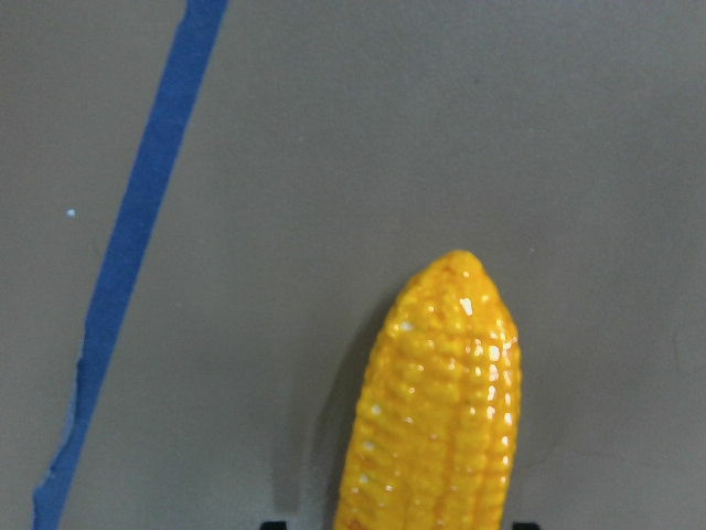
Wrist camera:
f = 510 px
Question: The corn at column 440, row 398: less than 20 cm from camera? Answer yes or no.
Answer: Yes.

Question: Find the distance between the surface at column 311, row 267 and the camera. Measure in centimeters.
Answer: 14.2 cm.

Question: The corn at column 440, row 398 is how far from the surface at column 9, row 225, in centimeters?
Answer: 12.4 cm.

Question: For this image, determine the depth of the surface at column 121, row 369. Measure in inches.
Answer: 5.8 in.

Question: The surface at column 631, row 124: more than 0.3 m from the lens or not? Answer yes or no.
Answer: No.

